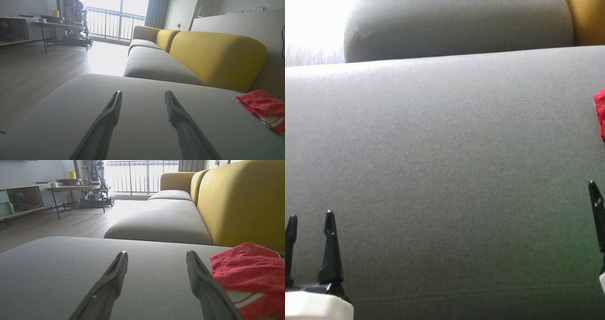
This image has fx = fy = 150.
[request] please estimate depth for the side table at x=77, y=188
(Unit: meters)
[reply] 2.38 m.
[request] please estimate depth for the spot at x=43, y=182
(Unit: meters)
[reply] 2.59 m.
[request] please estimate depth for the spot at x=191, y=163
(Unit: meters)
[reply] 3.25 m.
